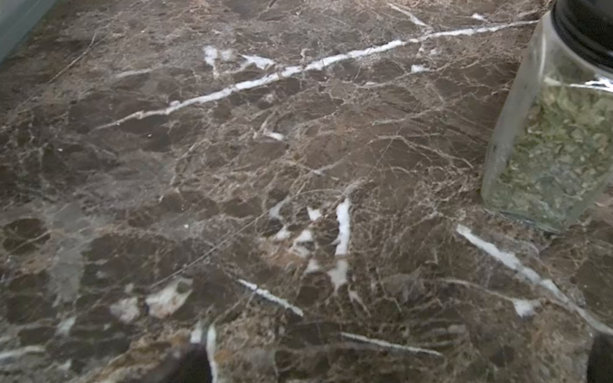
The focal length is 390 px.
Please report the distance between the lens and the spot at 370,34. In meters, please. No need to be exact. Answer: I'd say 0.25 meters.
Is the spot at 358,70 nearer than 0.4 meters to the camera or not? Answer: Yes
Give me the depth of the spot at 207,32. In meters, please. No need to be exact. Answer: I'd estimate 0.26 meters.
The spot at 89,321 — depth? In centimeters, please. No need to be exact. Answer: About 18 centimeters.
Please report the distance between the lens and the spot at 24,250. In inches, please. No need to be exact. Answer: About 8 inches from the camera.
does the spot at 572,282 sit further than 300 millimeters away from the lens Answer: No
